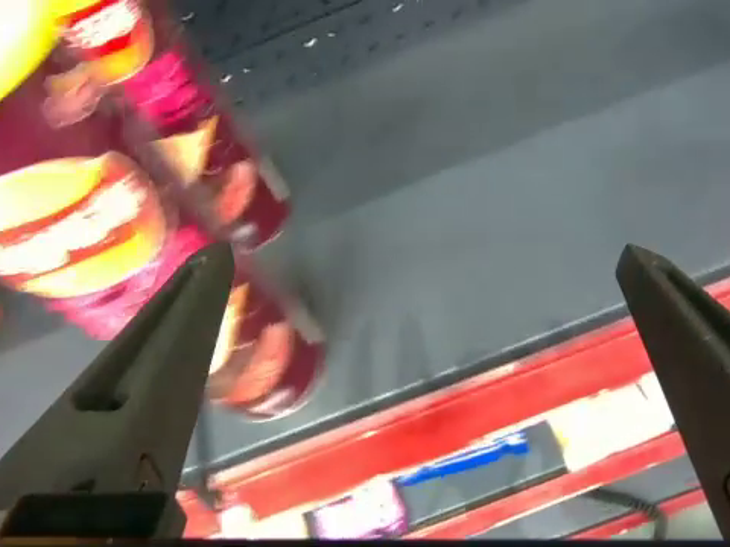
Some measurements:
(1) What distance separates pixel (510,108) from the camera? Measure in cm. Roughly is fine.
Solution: 35 cm
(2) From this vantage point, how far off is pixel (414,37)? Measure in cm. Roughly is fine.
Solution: 42 cm
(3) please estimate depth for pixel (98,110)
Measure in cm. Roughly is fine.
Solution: 15 cm
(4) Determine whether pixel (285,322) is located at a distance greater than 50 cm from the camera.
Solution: nope
